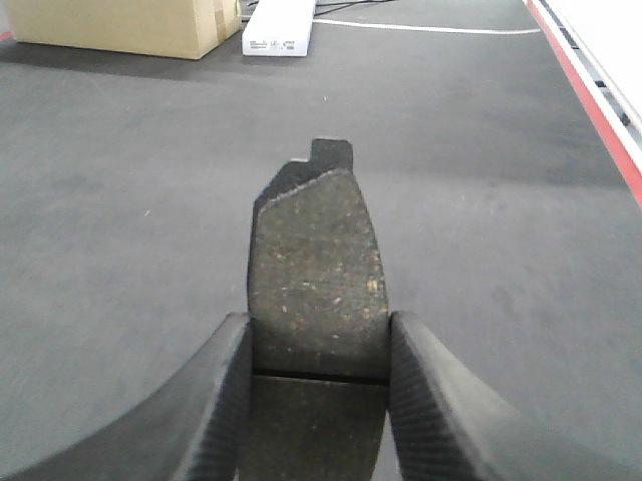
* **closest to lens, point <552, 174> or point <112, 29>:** Point <552, 174>.
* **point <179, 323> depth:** 18.6 inches.
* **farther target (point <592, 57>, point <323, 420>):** Point <592, 57>.
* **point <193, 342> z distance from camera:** 17.9 inches.
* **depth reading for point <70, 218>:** 23.9 inches.
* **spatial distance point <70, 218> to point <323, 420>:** 22.3 inches.
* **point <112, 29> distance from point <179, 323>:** 33.0 inches.
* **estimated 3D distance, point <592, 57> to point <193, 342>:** 40.3 inches.
